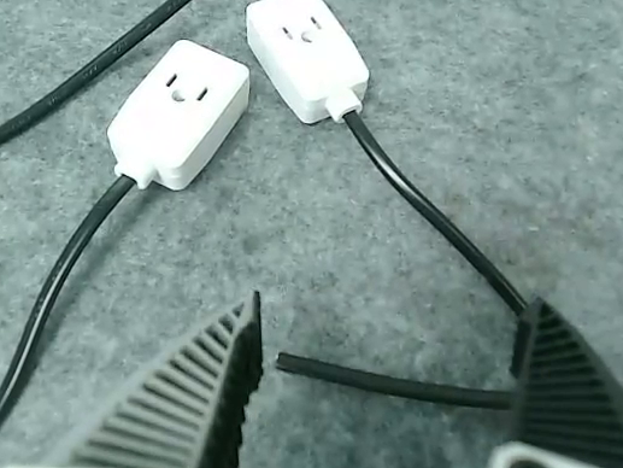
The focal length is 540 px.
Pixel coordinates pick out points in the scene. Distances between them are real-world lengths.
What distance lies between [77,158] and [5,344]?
0.211ft

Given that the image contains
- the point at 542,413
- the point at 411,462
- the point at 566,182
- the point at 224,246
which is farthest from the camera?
the point at 566,182

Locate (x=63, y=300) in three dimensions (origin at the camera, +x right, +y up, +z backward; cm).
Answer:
(-7.5, -2.0, -16.7)

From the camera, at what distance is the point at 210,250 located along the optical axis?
0.178 meters

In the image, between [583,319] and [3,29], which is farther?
[3,29]

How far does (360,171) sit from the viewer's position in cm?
19.5

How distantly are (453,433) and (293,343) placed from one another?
0.054 metres

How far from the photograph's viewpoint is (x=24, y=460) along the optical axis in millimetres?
149

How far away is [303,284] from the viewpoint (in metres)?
0.176

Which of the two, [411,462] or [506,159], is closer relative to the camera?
[411,462]

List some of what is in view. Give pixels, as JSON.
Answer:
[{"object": "black cable", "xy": [392, 386]}]

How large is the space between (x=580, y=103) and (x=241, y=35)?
0.139 m

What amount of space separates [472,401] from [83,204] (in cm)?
13.8

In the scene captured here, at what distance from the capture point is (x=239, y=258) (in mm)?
178

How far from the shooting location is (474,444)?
160mm

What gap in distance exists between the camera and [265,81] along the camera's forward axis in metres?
0.207

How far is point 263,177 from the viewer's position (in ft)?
0.625

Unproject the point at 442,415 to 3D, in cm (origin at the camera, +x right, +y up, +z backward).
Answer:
(3.9, -5.4, -16.3)
